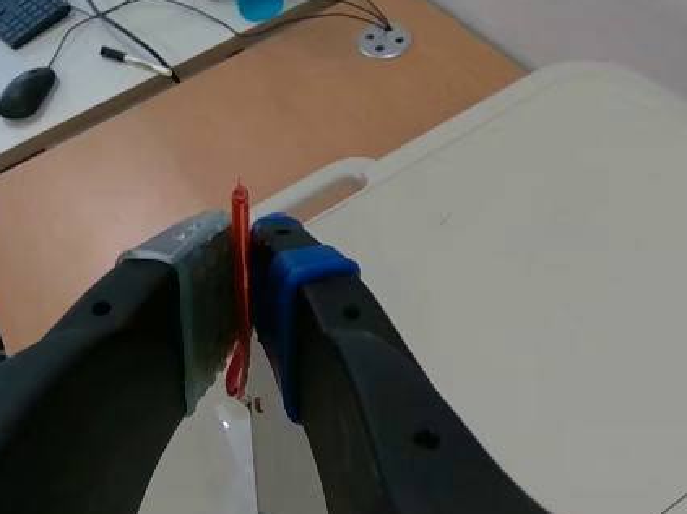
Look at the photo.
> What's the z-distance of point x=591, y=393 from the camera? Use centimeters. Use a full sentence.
Measured from the camera, point x=591, y=393 is 36.3 cm away.
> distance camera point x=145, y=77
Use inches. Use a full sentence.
Looking through the camera, point x=145, y=77 is about 34.4 in away.
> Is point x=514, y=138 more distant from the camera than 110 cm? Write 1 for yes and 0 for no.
0
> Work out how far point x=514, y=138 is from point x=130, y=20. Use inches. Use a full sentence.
The straight-line distance between point x=514, y=138 and point x=130, y=20 is 28.5 in.
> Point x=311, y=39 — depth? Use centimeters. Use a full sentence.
Looking through the camera, point x=311, y=39 is about 89.9 cm away.
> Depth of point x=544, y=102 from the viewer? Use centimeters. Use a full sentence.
The distance from the camera to point x=544, y=102 is 48.1 cm.
